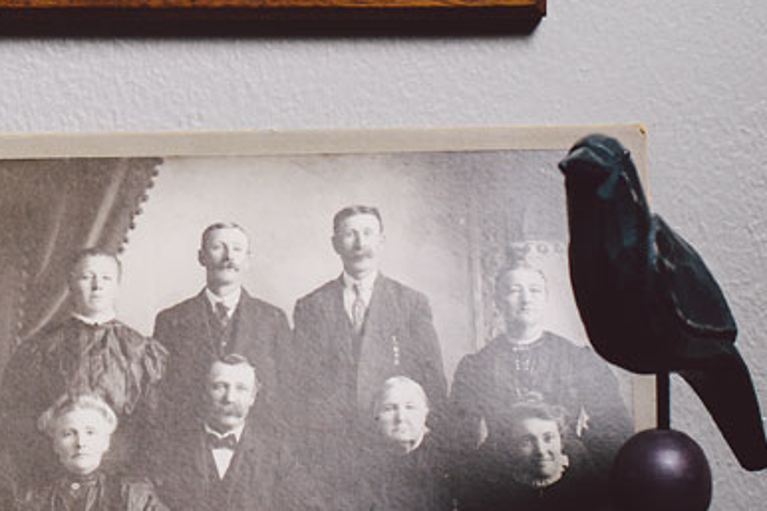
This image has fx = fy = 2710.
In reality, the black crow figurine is 4.5 centimetres wide.
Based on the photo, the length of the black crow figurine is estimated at 12.7 centimetres.
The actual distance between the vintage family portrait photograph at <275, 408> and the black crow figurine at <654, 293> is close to 14.8 centimetres.
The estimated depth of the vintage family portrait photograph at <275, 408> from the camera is 98.5 centimetres.
